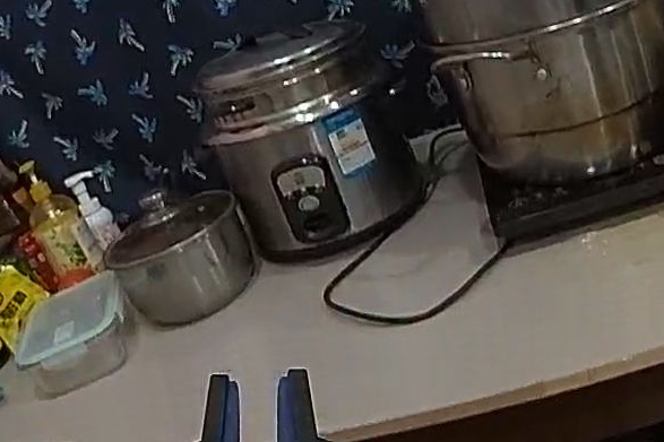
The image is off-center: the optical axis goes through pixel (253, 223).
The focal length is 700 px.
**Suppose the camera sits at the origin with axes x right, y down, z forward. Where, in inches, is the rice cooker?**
(1.9, -4.3, 31.9)

